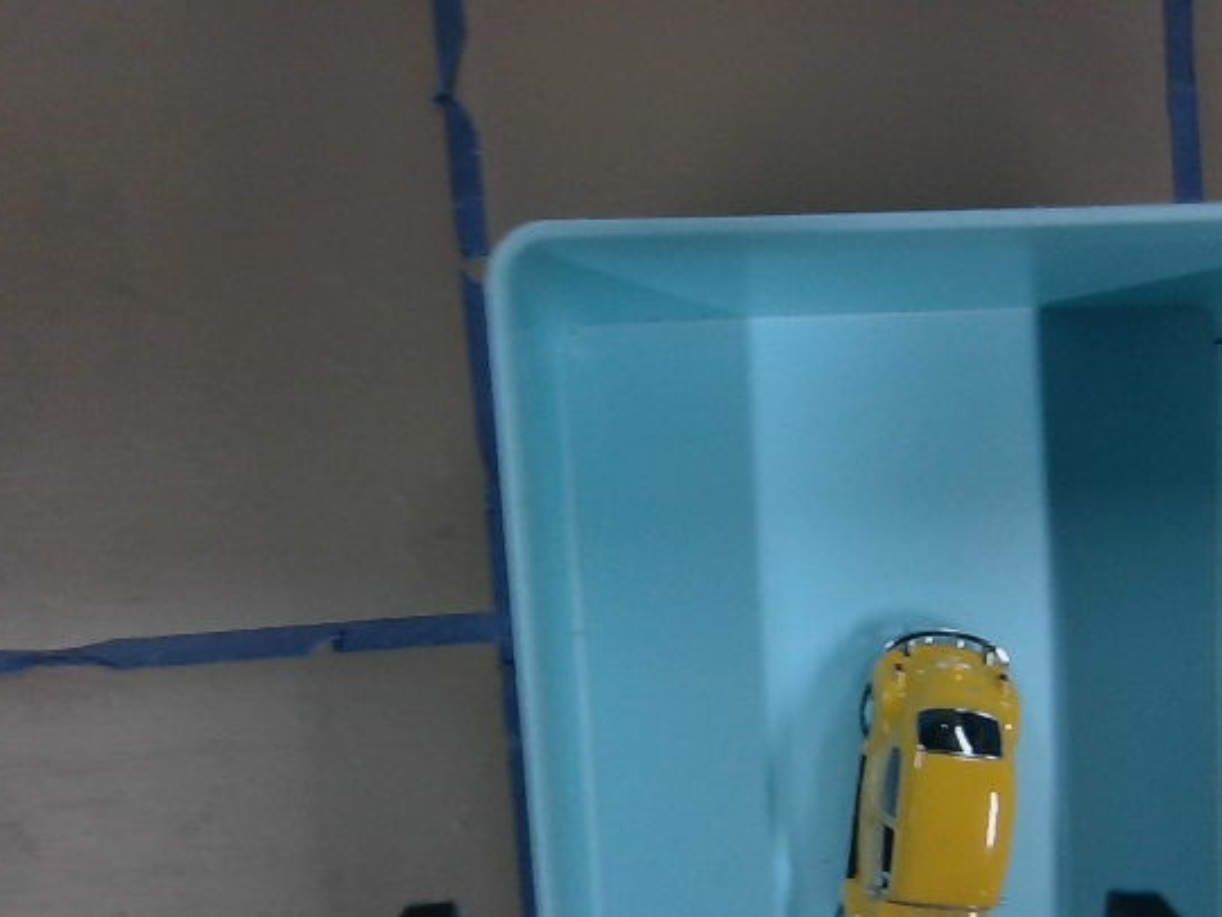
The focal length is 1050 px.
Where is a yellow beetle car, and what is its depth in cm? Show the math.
Pixel: (942, 696)
Opposite edges: (856, 808), (1013, 828)
Size in the image = sqrt((1013 - 856)^2 + (828 - 808)^2) = 158 px
True size: about 4.8 cm
Distance = focal length * true size / size in the image = 1050 * 4.8 / 158 = 31.9 cm
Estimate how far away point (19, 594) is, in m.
0.333
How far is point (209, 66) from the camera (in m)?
0.322
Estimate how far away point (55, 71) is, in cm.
31.9
